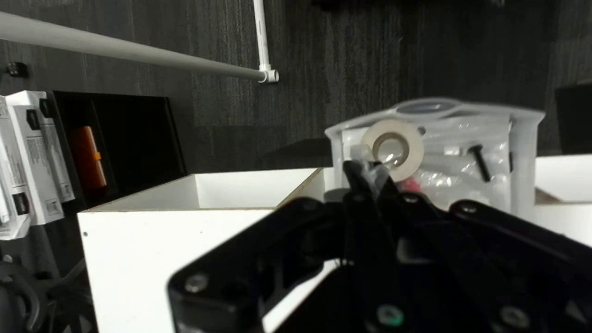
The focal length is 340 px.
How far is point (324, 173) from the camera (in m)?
0.691
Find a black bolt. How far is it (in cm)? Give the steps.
Pixel: (475, 149)
Endpoints: (474, 146), (490, 179)
Apparent span = √((490 - 474)² + (179 - 146)²) = 37 px
True span ≈ 3.2 cm
Depth = focal length · true span / apparent span = 340 · 3.2 / 37 = 29.4 cm
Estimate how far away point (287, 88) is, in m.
1.181
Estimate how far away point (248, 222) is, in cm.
42.5
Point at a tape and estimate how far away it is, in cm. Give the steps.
Pixel: (393, 134)
Endpoints: (377, 122), (418, 168)
Apparent span = √((418 - 377)² + (168 - 122)²) = 62 px
True span ≈ 5.3 cm
Depth = focal length · true span / apparent span = 340 · 5.3 / 62 = 29.1 cm
